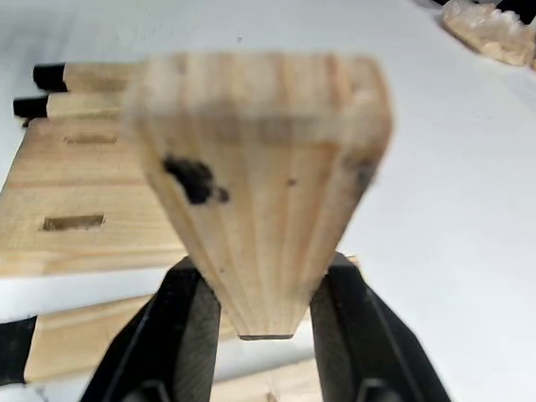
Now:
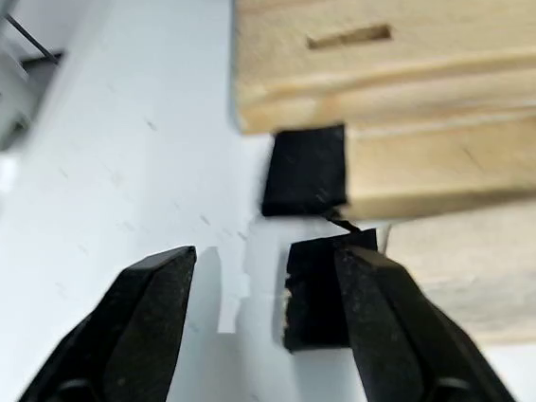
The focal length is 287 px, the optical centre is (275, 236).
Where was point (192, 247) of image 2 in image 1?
out of view
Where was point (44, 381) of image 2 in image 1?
on the gripper
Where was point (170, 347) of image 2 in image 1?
on the gripper
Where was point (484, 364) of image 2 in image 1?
on the gripper
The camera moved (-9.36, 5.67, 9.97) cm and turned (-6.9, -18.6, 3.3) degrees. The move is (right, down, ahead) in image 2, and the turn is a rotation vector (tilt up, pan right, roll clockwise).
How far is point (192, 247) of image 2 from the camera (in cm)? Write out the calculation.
Same point in image 1: out of view, so can't triangulate
Depth ~ 9.6 cm
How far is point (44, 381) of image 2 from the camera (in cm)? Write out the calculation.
Same point in image 1: it moves with the camera, so can't triangulate
Depth ~ 5.4 cm
